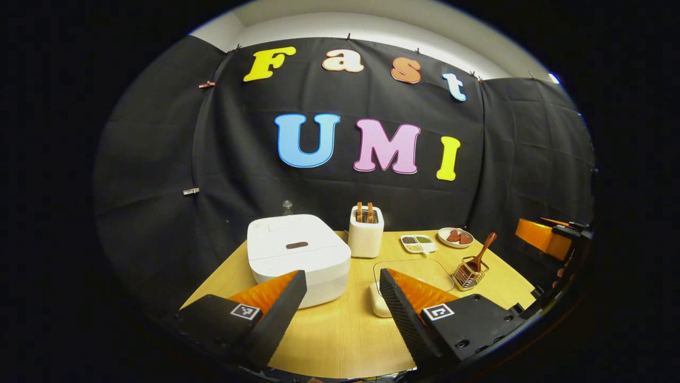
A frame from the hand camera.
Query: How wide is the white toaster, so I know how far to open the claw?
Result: The white toaster measures 12.2 cm across.
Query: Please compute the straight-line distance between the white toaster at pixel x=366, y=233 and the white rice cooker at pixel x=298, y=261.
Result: Between the white toaster and the white rice cooker, the distance is 32.1 cm.
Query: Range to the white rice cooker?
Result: The white rice cooker appears at a camera distance of 29.6 cm.
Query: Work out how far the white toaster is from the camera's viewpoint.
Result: The distance from the camera to the white toaster comes out to 56.8 cm.
